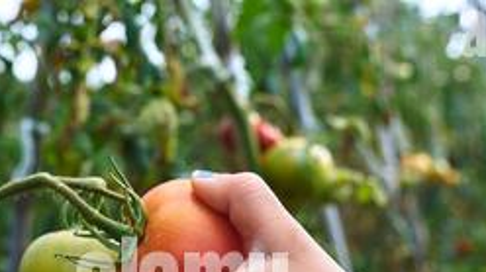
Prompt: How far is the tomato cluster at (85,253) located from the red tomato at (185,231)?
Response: approx. 0.049 m

